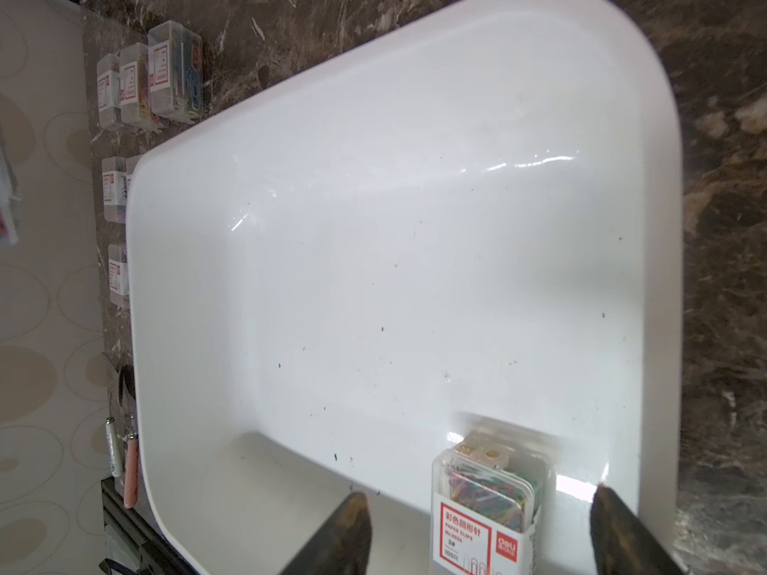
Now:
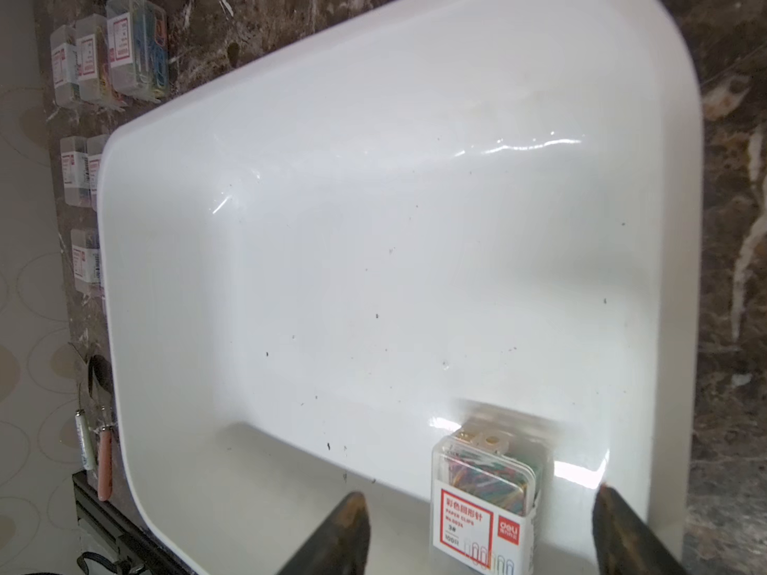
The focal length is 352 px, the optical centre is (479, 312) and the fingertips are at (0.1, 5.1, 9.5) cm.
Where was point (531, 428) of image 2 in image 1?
[531, 442]
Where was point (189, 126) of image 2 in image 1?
[218, 146]
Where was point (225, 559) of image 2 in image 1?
[238, 571]
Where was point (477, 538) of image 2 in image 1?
[475, 553]
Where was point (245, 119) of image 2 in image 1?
[270, 139]
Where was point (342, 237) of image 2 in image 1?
[351, 252]
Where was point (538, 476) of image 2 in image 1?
[538, 492]
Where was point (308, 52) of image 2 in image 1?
[333, 72]
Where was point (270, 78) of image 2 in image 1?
[296, 98]
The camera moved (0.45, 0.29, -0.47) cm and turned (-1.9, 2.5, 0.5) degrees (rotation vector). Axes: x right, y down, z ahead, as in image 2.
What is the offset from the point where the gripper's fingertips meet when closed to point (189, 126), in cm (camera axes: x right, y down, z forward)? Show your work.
Same point in image 1: (218, 146)
Lens distortion: small
Without the rotation = (218, 146) rotated by (1.9, -2.5, -0.5) degrees = (187, 128)
Disparity in x = 187 - 189 = -2 px, too small to triangulate
Depth by eye ≈ 18.8 cm
Right of the camera ≈ -15.5 cm
Down from the camera ≈ -9.2 cm
Offset = (right, down, depth) - fingertips = (-15.5, -9.2, 18.8) - (0.1, 5.1, 9.5) = (-15.6, -14.3, 9.3) cm
Between the fingers? no
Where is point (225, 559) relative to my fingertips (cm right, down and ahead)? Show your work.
Same point in image 1: (238, 571)
Lens distortion: small
Without the rotation = (238, 571) rotated by (1.9, -2.5, -0.5) degrees = (223, 563)
Disparity in y = 563 - 559 = 4 px, too small to triangulate
Depth by eye ≈ 21.2 cm
Right of the camera ≈ -15.4 cm
Down from the camera ≈ 13.9 cm
Offset = (right, down, depth) - fingertips = (-15.4, 13.9, 21.2) - (0.1, 5.1, 9.5) = (-15.5, 8.8, 11.7) cm
Between the fingers? no
